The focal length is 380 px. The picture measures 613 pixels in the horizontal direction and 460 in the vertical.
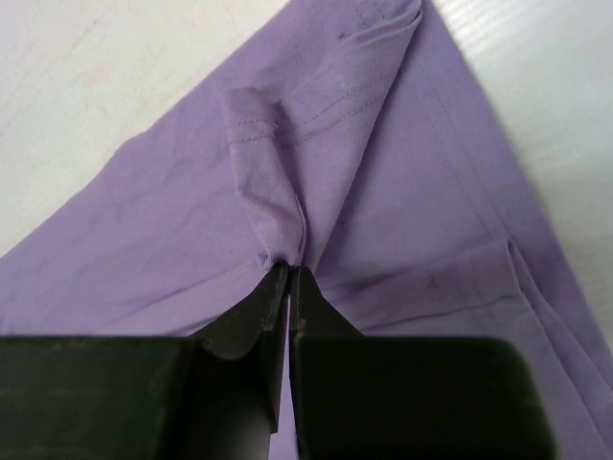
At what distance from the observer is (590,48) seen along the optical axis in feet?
0.38

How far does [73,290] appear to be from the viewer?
25.9cm

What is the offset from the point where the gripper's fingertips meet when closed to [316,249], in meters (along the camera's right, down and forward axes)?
(0.010, -0.011, 0.009)

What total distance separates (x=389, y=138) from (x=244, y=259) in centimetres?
9.0

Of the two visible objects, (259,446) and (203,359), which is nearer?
(203,359)

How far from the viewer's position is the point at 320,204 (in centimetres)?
15.5

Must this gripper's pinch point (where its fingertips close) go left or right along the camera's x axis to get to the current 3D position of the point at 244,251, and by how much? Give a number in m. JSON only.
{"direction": "left", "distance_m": 0.024}

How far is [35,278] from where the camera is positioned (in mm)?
274

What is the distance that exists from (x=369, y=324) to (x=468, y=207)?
2.66 inches

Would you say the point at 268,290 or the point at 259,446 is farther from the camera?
the point at 268,290

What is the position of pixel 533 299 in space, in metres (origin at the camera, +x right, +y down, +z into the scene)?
(0.085, 0.024, 0.139)

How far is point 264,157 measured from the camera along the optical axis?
15.5cm

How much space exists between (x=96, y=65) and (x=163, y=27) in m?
0.05

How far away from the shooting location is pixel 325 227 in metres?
0.16

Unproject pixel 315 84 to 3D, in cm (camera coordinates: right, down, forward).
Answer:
(0.4, -6.1, 15.1)

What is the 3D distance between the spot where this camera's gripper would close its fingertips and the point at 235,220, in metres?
0.05

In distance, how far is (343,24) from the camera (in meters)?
0.14

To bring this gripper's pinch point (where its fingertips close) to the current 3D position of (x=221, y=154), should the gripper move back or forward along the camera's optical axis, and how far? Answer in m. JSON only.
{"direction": "forward", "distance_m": 0.031}

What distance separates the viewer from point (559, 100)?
0.403 ft

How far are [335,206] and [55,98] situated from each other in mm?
193

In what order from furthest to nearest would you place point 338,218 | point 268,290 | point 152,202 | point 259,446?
1. point 152,202
2. point 338,218
3. point 268,290
4. point 259,446

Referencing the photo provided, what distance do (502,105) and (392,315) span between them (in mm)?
94

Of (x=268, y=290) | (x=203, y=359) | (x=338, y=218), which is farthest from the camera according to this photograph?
(x=338, y=218)

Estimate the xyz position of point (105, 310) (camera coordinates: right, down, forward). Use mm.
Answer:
(-136, 50, 251)

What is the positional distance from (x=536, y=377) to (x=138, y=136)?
8.60 inches

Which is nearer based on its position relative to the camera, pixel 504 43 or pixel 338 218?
pixel 504 43

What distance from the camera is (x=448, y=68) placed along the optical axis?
13.5 centimetres
